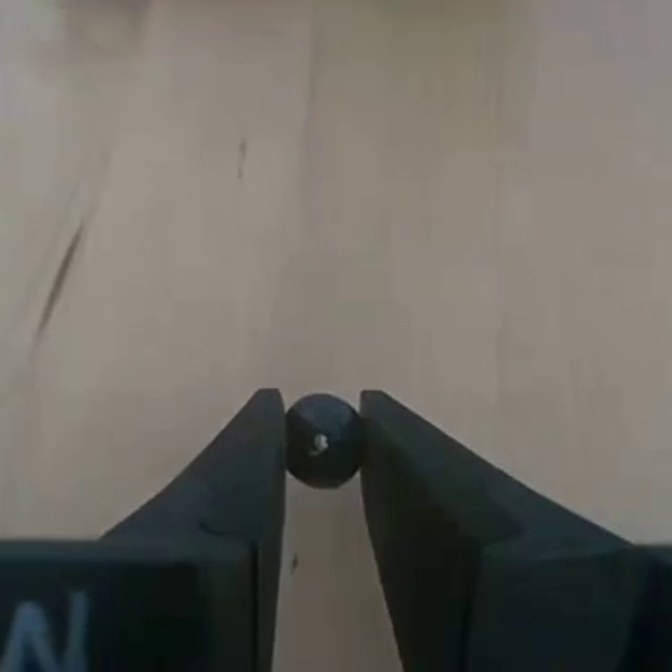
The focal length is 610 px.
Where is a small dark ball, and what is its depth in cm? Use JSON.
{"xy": [323, 450], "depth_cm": 10.0}
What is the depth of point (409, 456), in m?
0.081
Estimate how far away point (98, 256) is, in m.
0.150
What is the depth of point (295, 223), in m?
0.148
